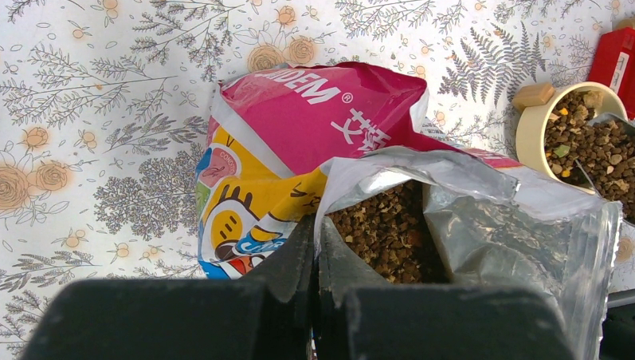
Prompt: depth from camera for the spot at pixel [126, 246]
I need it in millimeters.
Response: 355 mm

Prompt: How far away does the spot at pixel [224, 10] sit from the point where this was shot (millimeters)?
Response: 352 mm

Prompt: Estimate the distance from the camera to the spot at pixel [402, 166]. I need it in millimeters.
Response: 128 mm

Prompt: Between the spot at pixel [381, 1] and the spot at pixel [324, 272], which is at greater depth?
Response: the spot at pixel [381, 1]

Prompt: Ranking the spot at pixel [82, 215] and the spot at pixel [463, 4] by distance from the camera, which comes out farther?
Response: the spot at pixel [463, 4]

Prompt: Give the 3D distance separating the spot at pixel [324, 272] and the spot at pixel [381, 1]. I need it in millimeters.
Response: 379 mm

